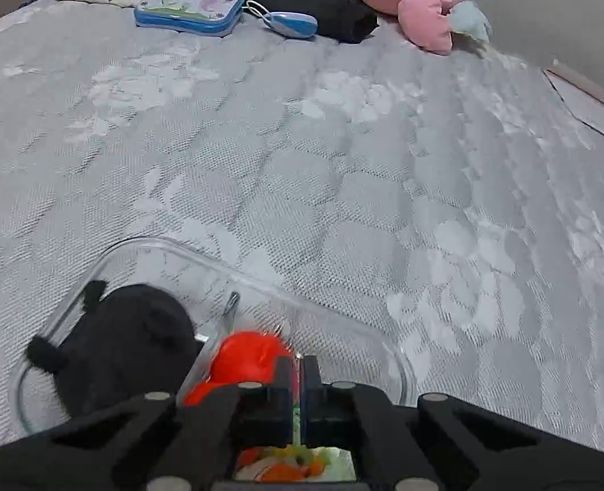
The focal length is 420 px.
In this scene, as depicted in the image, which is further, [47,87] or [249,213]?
[47,87]

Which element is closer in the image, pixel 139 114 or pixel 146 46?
pixel 139 114

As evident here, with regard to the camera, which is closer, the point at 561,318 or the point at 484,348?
the point at 484,348

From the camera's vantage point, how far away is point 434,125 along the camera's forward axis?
1.718 ft

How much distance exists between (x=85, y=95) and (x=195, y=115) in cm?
13.4

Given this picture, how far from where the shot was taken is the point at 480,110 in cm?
60.1

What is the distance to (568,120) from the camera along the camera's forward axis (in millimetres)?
730

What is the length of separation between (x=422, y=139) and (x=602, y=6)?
35.32 inches

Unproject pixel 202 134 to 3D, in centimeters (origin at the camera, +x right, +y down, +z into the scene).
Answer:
(-9.7, -10.9, 39.8)

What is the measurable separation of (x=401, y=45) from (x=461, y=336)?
593 mm

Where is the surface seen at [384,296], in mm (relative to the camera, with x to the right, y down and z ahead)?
(64, 39, 323)

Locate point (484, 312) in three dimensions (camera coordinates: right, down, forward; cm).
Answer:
(15.7, 5.6, 33.6)

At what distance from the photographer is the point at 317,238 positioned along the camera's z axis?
0.346 metres

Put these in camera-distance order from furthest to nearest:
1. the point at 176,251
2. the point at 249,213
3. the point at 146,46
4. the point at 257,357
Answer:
the point at 146,46
the point at 249,213
the point at 176,251
the point at 257,357

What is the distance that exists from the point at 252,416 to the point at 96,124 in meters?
0.381

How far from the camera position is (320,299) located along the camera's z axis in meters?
0.307

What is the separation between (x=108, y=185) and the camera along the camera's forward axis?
328mm

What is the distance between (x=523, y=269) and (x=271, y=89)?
34.9cm

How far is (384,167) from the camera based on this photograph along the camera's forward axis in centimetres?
43.2

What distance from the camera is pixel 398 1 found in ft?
2.371

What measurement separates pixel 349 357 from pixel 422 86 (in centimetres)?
47.3

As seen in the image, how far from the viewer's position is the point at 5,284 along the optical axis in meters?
0.248

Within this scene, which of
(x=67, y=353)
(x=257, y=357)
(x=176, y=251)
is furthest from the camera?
(x=176, y=251)
